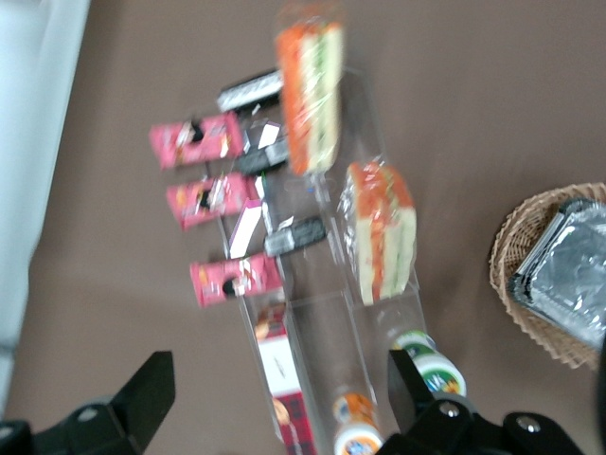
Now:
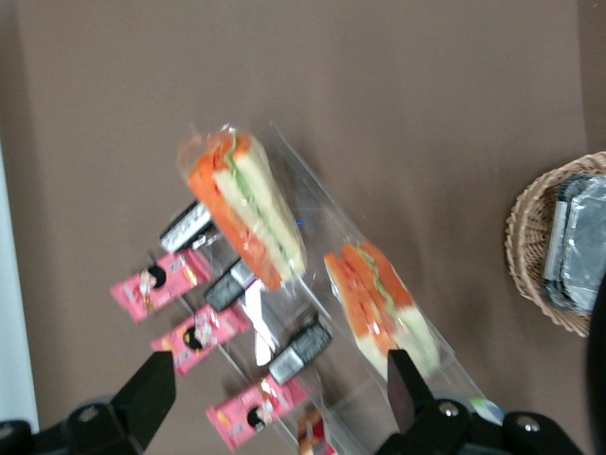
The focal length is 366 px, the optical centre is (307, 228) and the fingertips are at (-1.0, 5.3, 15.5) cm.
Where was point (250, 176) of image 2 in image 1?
[329, 53]
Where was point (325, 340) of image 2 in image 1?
[319, 235]
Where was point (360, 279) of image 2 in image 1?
[376, 183]
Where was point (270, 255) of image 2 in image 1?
[310, 138]
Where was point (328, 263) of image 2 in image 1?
[351, 169]
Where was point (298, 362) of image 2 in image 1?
[290, 244]
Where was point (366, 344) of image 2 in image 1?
[363, 224]
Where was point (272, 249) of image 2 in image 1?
[314, 133]
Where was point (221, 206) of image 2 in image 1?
[294, 71]
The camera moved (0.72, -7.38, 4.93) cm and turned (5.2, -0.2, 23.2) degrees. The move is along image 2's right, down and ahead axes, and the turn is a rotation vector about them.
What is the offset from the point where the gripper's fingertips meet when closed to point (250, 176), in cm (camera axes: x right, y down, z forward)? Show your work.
Match in image 1: (329, 53)
Lens distortion: small
Corrected for the turn = (329, 53) rotated by (-5.2, 0.2, -23.2) degrees = (268, 96)
Shift in y = 96 − 176 = -80 px
Pixels from centre = 96 − 228 = -132 px
Depth = (focal length × move down − pixels from centre × move ahead) / shift = (366 × (-7.38) − (-132) × 4.93) / (-80) = (-2701.08 − (-650.76)) / (-80) = -2050.32 / (-80) = 25.6 cm
Right of the camera = (x − centre x) × depth / focal length = (250 − 307) × 25.6 / 366 = -4.0 cm
Down from the camera = (y − centre y) × depth / focal length = (176 − 228) × 25.6 / 366 = -3.6 cm
Offset = (right, down, depth) − fingertips = (-4.0, -3.6, 25.6) − (-1.0, 5.3, 15.5) = (-3.0, -8.9, 10.1) cm
Between the fingers? no
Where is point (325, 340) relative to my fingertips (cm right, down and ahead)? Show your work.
Match in image 1: (319, 235)
Lens distortion: small
Corrected for the turn = (319, 235) rotated by (-5.2, 0.2, -23.2) degrees = (329, 262)
Shift in y = 262 − 340 = -78 px
Pixels from centre = 262 − 228 = 34 px
Depth = (focal length × move down − pixels from centre × move ahead) / shift = (366 × (-7.38) − 34 × 4.93) / (-78) = (-2701.08 − 167.62) / (-78) = -2868.7 / (-78) = 36.8 cm
Right of the camera = (x − centre x) × depth / focal length = (325 − 307) × 36.8 / 366 = 1.8 cm
Down from the camera = (y − centre y) × depth / focal length = (340 − 228) × 36.8 / 366 = 11.3 cm
Offset = (right, down, depth) − fingertips = (1.8, 11.3, 36.8) − (-1.0, 5.3, 15.5) = (2.8, 6.0, 21.3) cm
Between the fingers? no
